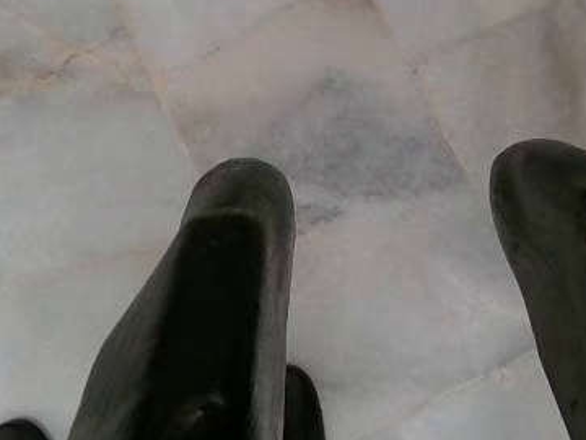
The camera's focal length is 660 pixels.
distance from camera to point x=310, y=400 - 67.0 centimetres
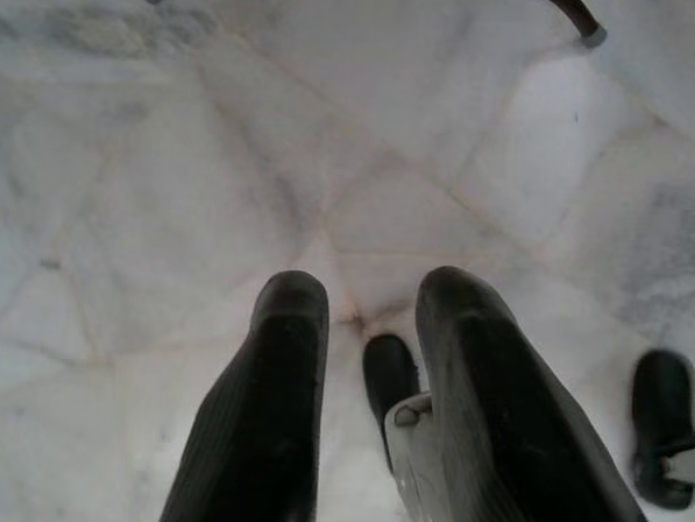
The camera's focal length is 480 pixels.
distance from camera to point x=565, y=302 - 64.9 centimetres
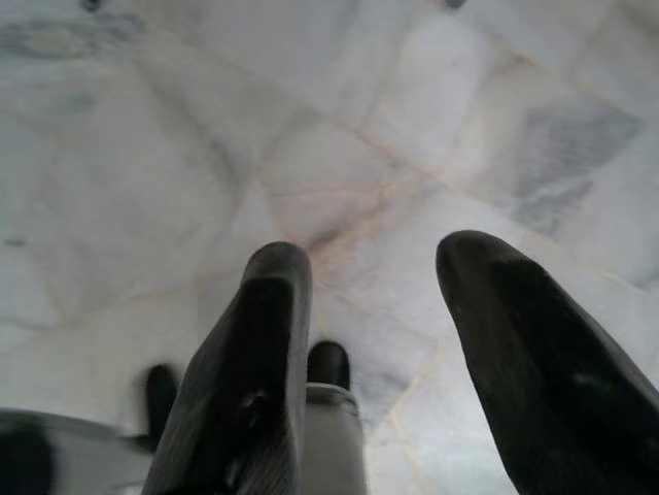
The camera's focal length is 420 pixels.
distance from camera to point x=67, y=470 - 27.7 centimetres
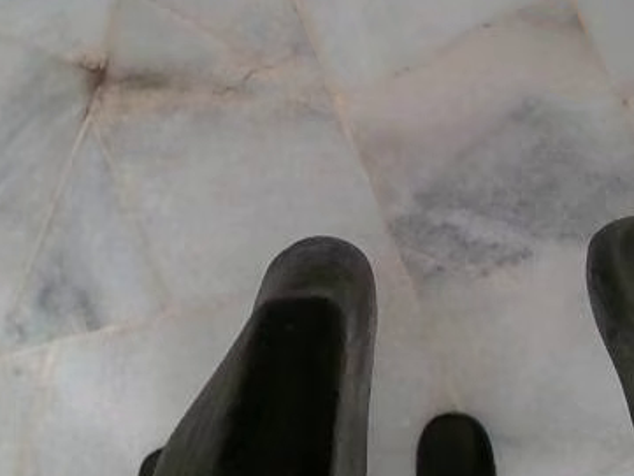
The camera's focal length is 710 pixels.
distance from camera to point x=338, y=141 - 71.4 centimetres
